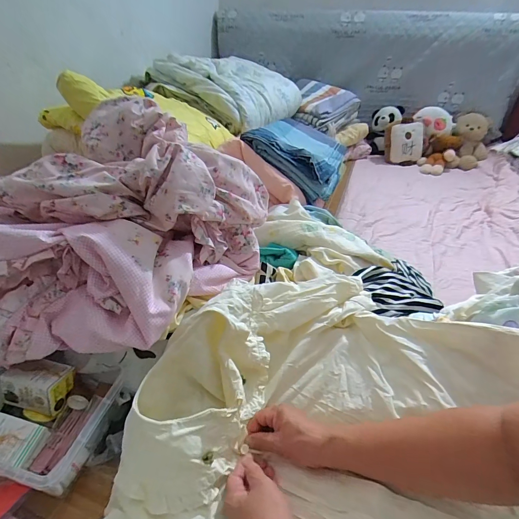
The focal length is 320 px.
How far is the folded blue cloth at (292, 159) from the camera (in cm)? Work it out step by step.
Endpoints: (253, 129), (326, 201)
Physical size ≈ 31.9 cm
Size in the image = √((326 − 253)² + (201 − 129)²) = 103 px
Distance = focal length × physical size ÷ size in the image = 320 × 31.9 ÷ 103 = 99.1 cm
